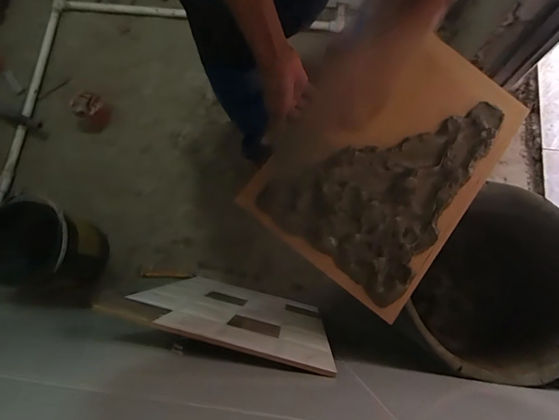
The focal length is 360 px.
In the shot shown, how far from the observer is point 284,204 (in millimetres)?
529

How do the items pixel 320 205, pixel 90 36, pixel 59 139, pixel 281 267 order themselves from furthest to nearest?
pixel 90 36 > pixel 59 139 > pixel 281 267 > pixel 320 205

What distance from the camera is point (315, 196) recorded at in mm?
523

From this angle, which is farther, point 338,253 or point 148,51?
point 148,51

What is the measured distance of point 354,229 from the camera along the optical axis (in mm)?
541

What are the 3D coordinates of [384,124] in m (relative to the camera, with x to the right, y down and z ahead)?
(0.171, -0.140, 0.580)

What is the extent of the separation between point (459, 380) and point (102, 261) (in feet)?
2.710

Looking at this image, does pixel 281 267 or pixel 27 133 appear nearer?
pixel 281 267

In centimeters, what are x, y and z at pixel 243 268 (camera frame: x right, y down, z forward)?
(-9.2, 15.1, 91.2)

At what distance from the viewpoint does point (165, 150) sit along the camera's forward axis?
99.2 cm

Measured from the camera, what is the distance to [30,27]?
43.49 inches

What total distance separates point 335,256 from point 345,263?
0.018 m

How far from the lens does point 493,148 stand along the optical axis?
2.011 ft

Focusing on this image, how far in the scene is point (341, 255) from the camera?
1.764 feet

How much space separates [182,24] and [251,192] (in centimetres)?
75.7

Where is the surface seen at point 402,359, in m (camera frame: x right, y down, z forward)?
(0.226, 0.274, 0.650)

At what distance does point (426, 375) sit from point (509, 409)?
4.53 inches

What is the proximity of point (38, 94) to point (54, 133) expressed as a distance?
14.8 cm

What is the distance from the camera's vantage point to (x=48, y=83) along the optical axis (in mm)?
1055

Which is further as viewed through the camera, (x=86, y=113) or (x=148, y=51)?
(x=148, y=51)

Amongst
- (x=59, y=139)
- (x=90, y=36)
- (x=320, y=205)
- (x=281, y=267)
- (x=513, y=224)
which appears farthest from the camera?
(x=90, y=36)

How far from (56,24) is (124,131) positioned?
1.487 ft

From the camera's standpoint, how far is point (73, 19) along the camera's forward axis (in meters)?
1.111
